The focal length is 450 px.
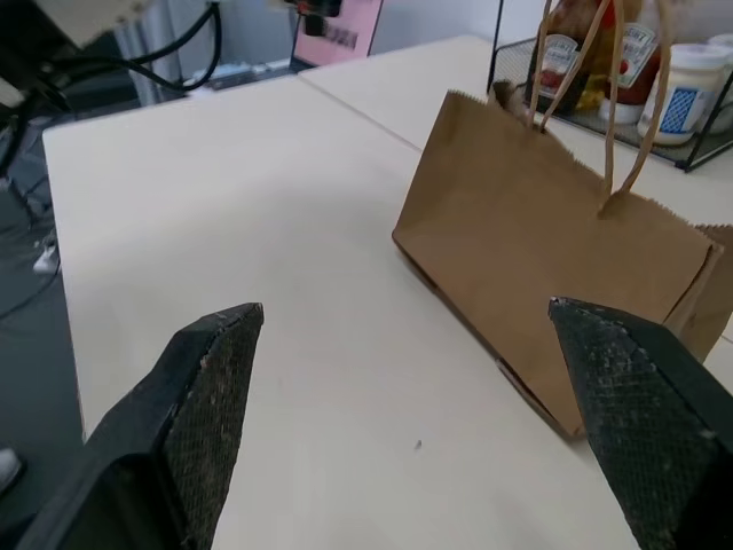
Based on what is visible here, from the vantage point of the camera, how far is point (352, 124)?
23.98 inches

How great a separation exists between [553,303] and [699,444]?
4.7 cm

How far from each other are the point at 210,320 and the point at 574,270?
0.731ft

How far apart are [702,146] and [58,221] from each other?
72.0 cm

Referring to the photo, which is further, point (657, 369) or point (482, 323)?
point (482, 323)

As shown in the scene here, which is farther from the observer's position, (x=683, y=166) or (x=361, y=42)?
(x=361, y=42)

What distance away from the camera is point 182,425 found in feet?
0.20

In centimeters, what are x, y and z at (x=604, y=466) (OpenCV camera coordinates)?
(4.3, 3.5, 8.1)

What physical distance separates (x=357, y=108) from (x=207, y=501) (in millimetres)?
643

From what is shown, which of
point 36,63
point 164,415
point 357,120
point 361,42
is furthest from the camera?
point 361,42

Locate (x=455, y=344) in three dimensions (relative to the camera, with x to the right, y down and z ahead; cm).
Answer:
(6.5, 4.9, 32.0)

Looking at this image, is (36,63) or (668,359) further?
(36,63)

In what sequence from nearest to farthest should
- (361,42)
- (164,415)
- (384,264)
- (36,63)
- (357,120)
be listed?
(164,415), (36,63), (384,264), (357,120), (361,42)

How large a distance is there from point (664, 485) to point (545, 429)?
22.2 cm

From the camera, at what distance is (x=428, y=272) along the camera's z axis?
0.35 meters

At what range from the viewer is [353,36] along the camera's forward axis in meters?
1.08

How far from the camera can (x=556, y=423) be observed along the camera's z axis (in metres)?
0.27

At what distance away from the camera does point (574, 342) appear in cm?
9.2

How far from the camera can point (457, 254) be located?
0.33 m

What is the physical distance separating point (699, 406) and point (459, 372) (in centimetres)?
24.5

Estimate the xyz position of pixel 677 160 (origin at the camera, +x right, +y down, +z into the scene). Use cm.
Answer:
(35.3, -12.8, 50.6)

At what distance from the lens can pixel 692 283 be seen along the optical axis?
0.21 metres

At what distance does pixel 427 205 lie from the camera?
0.35 m
